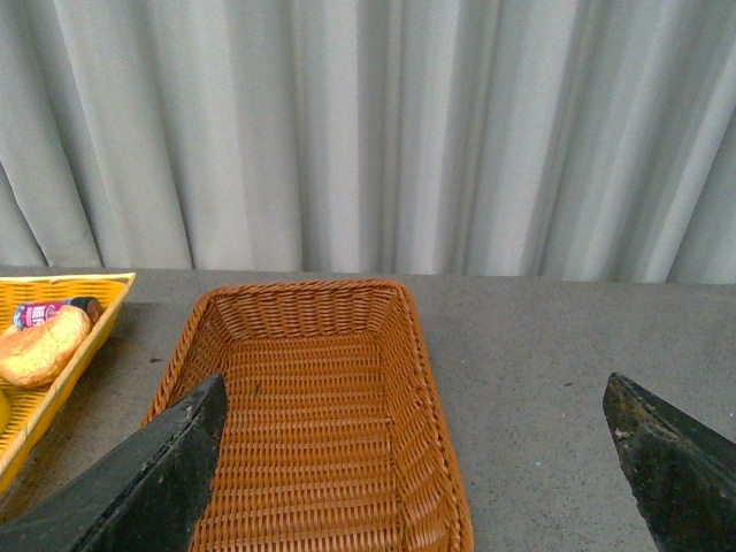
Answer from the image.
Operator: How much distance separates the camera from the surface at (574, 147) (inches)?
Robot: Estimated at 25.3 inches.
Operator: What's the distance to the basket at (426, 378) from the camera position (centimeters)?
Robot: I'd estimate 40.8 centimeters.
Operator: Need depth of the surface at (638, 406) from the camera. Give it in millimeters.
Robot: Somewhere near 87 millimeters.
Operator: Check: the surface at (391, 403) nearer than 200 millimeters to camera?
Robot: no
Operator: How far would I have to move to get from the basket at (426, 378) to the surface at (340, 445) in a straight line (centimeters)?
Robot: Straight line: 9.7 centimeters.
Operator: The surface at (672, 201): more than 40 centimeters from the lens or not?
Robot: yes
